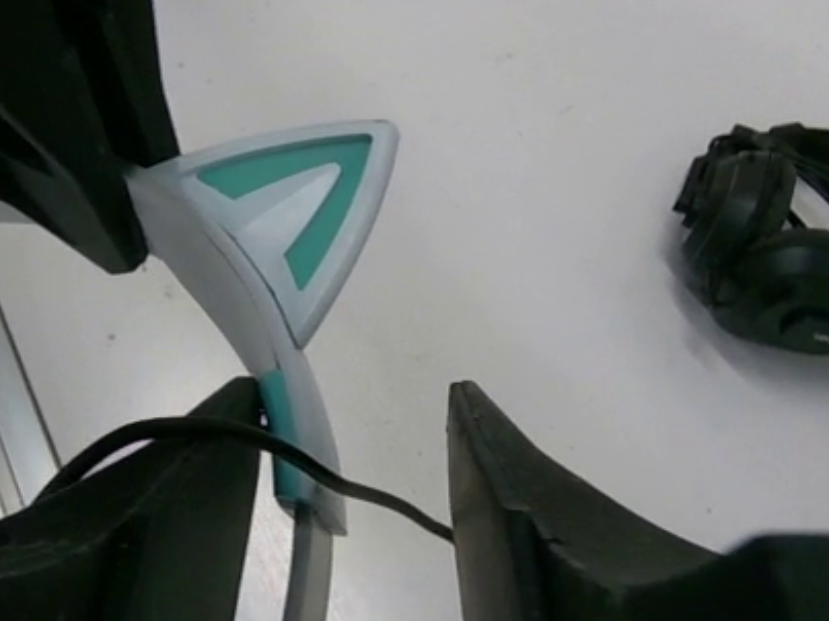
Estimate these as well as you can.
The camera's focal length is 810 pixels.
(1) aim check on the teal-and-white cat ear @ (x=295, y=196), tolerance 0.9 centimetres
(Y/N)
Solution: N
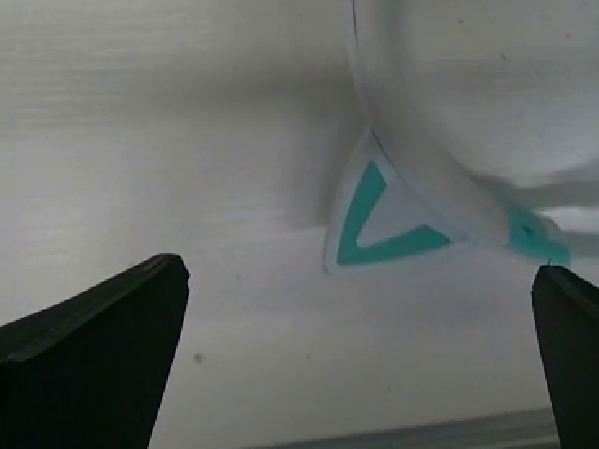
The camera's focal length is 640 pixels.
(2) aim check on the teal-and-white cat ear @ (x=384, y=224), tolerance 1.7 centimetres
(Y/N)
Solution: N
